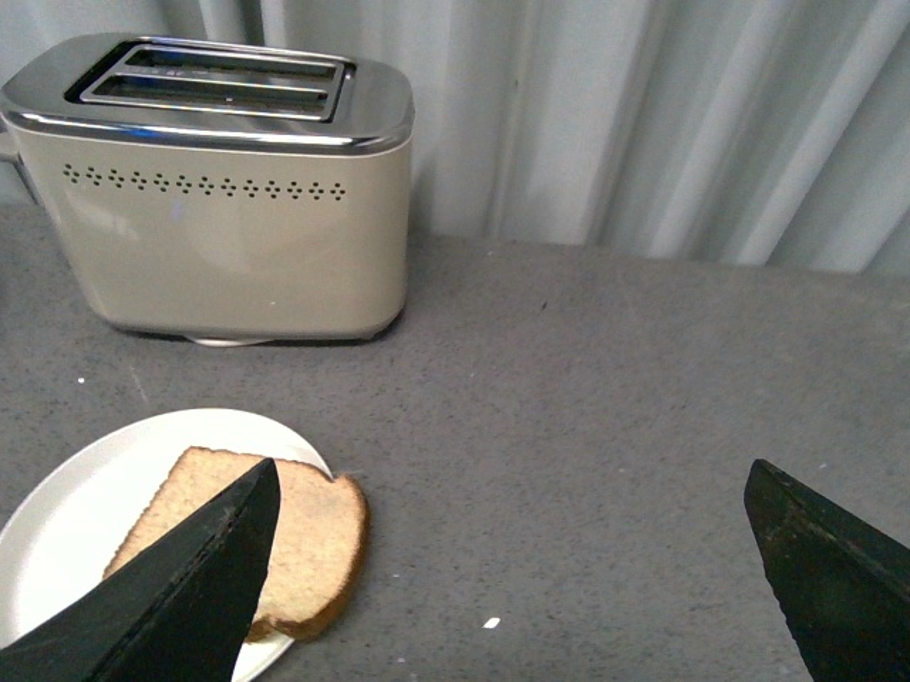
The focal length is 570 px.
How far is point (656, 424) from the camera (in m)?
0.443
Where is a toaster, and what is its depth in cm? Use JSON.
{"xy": [222, 185], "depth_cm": 35.0}
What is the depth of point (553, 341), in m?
0.501
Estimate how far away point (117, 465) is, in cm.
36.1
